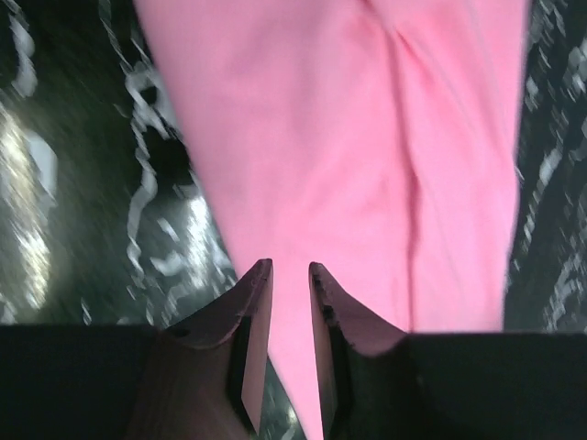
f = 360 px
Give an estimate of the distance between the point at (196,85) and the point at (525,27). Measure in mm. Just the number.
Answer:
222
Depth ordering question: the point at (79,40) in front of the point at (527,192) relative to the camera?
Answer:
yes
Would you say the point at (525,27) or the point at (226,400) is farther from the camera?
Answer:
point at (525,27)
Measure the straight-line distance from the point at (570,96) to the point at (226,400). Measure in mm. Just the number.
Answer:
348
